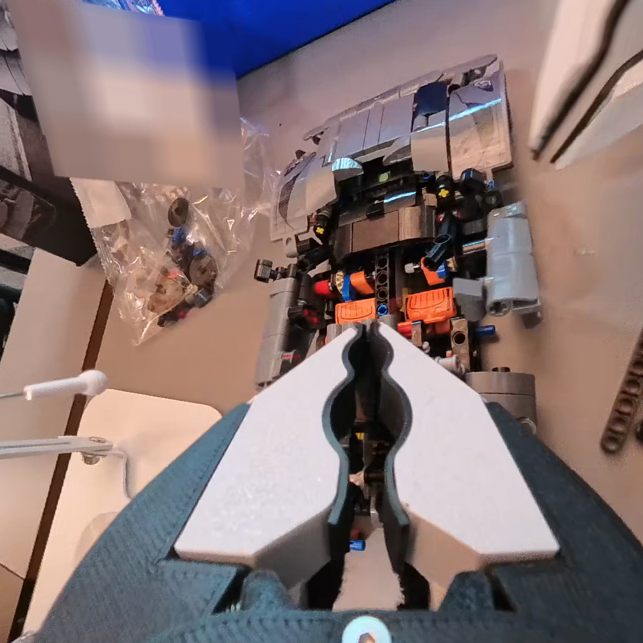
Taking depth into account, what's the distance between the point at (219, 229) and the point at (274, 228)? Tell me briefly.

Close to 4.0 inches.

Please tell me the depth of the point at (54, 576) as seen from the camera. Tell me briefly.

The point at (54, 576) sits about 11.8 inches away.

Checking: how far is the point at (219, 229) from my camera right now? Tell me briefly.

Roughly 12.4 inches from the viewpoint.

How far does the point at (31, 236) lie from the point of view of this shot? Tell me briefly.

I'd estimate 15.2 inches.

Tell me the distance from the camera to the point at (274, 228). Tell me briefly.

9.0 inches or so.

Is the point at (296, 244) more in the foreground than the point at (310, 20)?

yes

How far apart, point to point, are the point at (54, 576) and the point at (7, 313)? Tell me briefly.

Best guess: 40.2 inches.

